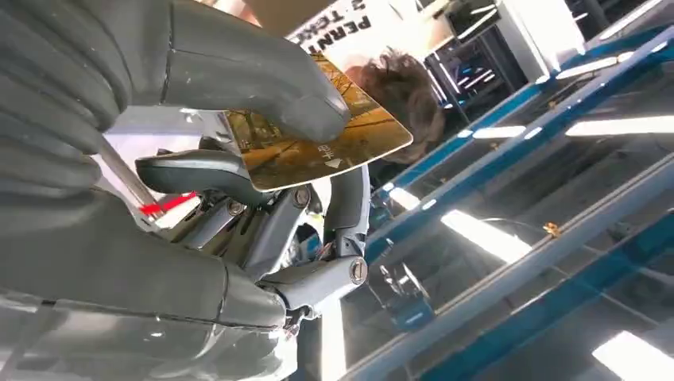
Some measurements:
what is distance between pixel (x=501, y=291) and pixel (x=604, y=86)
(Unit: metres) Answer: Going straight from pixel (x=501, y=291) to pixel (x=604, y=86) covers 3.28 m.
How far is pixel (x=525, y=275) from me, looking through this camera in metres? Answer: Looking through the camera, pixel (x=525, y=275) is about 2.33 m away.
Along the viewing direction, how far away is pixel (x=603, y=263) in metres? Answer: The z-distance from the camera to pixel (x=603, y=263) is 1.94 m.
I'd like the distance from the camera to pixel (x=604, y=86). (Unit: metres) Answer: The camera sees pixel (x=604, y=86) at a depth of 4.03 m.
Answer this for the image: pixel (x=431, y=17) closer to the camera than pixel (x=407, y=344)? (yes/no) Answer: no
